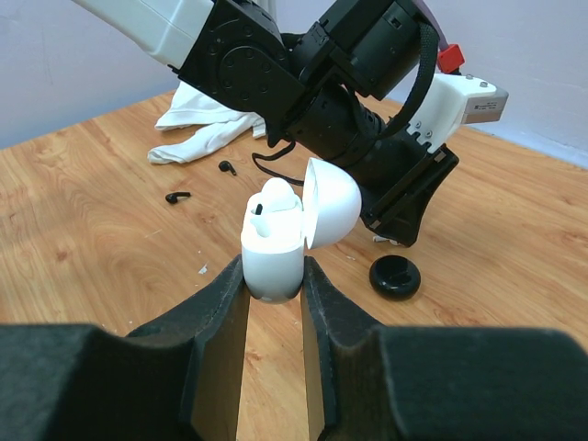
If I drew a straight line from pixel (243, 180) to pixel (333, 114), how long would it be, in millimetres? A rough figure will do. 261
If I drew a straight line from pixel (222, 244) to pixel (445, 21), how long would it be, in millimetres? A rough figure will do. 497
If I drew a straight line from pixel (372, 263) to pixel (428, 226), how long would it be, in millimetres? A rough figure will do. 92
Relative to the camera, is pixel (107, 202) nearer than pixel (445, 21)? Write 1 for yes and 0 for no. 1
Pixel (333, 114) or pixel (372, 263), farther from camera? pixel (372, 263)
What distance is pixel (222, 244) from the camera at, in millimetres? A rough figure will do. 414
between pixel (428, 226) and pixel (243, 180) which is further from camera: pixel (243, 180)
